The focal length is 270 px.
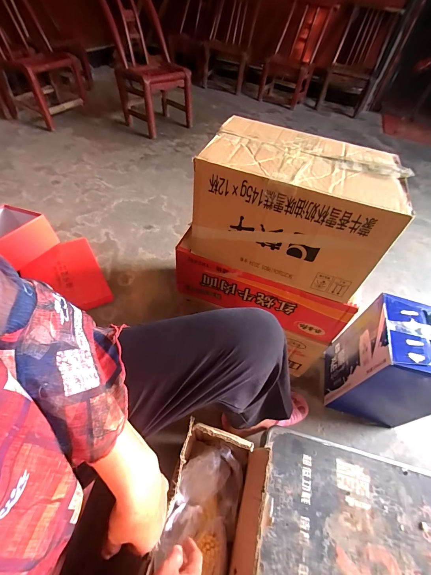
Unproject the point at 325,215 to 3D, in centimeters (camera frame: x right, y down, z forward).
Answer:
(16.6, -10.9, 41.2)

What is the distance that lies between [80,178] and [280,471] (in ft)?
4.573

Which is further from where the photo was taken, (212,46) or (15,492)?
(212,46)

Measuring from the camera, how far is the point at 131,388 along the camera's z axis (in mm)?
321

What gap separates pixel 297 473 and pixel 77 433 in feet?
1.570

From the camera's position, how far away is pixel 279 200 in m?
0.420

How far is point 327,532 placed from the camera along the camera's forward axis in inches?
19.67

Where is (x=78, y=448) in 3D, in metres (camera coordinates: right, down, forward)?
(-0.136, 0.161, 0.270)

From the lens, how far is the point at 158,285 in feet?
3.087

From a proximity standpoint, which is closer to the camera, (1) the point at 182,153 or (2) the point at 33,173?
(2) the point at 33,173

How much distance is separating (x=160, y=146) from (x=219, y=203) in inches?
53.36

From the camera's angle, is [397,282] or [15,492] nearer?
[15,492]

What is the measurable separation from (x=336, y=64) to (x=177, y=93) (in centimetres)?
121.1

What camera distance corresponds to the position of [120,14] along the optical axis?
1468mm

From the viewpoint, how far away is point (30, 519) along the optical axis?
0.770 feet

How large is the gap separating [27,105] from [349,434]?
2198mm

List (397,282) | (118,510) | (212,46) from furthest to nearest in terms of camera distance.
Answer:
1. (212,46)
2. (397,282)
3. (118,510)

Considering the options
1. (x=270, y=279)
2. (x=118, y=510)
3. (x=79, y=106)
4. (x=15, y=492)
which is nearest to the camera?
(x=15, y=492)

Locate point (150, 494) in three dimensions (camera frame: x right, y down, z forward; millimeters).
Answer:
(-72, 226, 297)

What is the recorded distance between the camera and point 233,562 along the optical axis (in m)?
0.417

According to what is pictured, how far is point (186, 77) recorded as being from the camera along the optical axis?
1.556 meters

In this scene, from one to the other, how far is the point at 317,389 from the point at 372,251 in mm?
485

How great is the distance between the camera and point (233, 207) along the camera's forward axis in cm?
45.7
